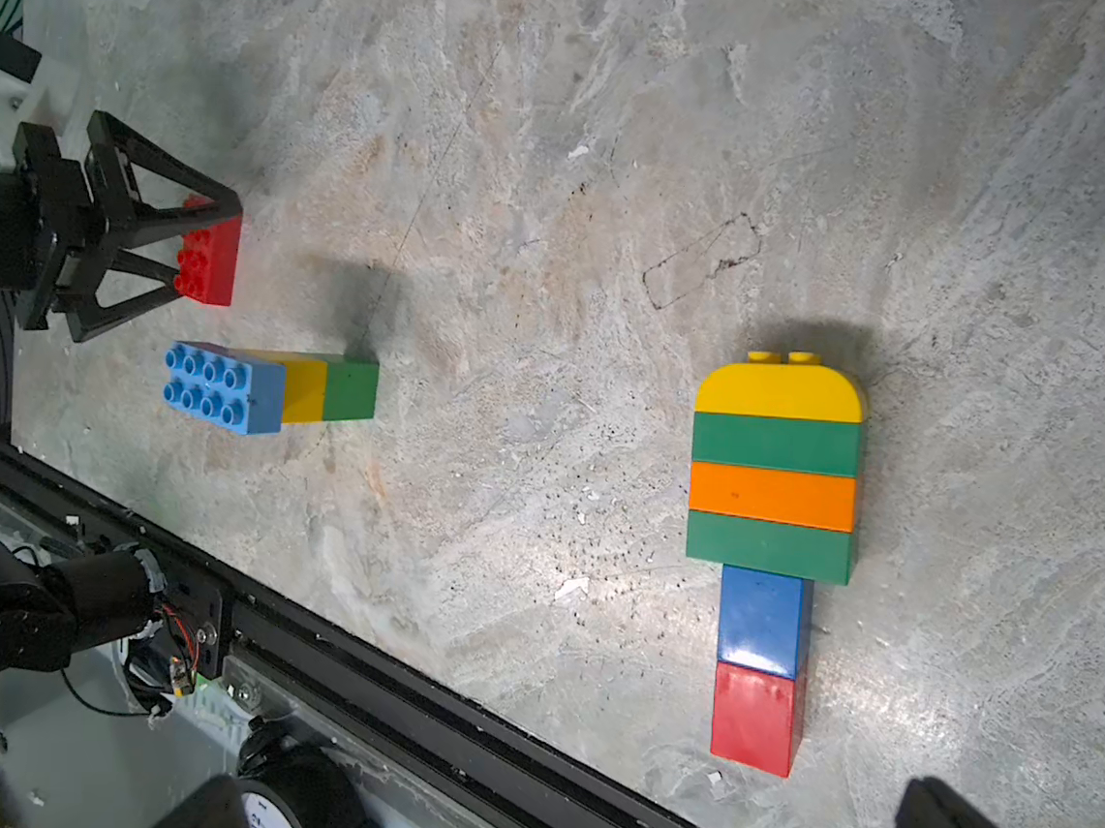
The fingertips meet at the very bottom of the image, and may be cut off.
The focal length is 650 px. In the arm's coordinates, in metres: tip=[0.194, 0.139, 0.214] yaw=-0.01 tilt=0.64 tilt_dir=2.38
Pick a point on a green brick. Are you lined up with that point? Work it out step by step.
Green brick: pixel (801, 553)
Where the gripper would land, going straight down: (789, 568)
Gap right in the picture ≈ 0.004 m
Gap up in the picture ≈ 0.006 m
Picture right, in the arm's axes = (cos(yaw), sin(yaw)) = (cos(-0.01), sin(-0.01)) = (1.000, -0.010)
Picture up, in the arm's axes = (-sin(yaw), cos(yaw)) = (0.010, 1.000)
Move = gap right · picture right + gap up · picture up = 0.004 · (1.000, -0.010) + 0.006 · (0.010, 1.000) = (0.004, 0.006) m
Target = tip + move = (0.194, 0.139) + (0.004, 0.006) = (0.198, 0.145) m
Length of the move = √(0.004² + 0.006²) = 0.007 m
Lined up (within 0.02 m)? 0.007 < 0.02, so yes
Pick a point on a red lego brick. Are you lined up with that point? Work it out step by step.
Red lego brick: pixel (755, 702)
Where the gripper would land, going straight down: (789, 568)
Gap right in the picture ≈ -0.012 m
Gap up in the picture ≈ -0.052 m
Picture right, in the arm's axes = (cos(yaw), sin(yaw)) = (cos(-0.01), sin(-0.01)) = (1.000, -0.010)
Picture up, in the arm's axes = (-sin(yaw), cos(yaw)) = (0.010, 1.000)
Move = gap right · picture right + gap up · picture up = -0.012 · (1.000, -0.010) + (-0.052) · (0.010, 1.000) = (-0.013, -0.052) m
Target = tip + move = (0.194, 0.139) + (-0.013, -0.052) = (0.181, 0.087) m
Length of the move = √((-0.013)² + (-0.052)²) = 0.054 m
Lined up (within 0.02 m)? 0.054 ≥ 0.02, so no
